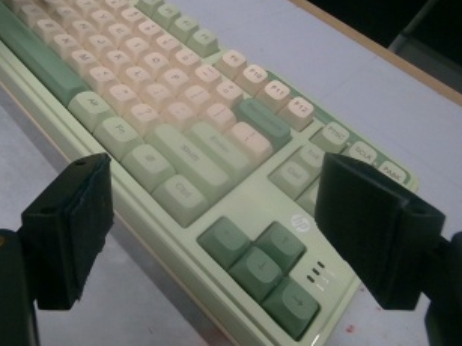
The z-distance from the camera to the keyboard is 19.8 centimetres.
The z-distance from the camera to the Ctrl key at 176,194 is 15.2 centimetres.
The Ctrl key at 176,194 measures 2.2 centimetres across.
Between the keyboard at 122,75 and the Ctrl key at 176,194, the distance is 8.9 centimetres.
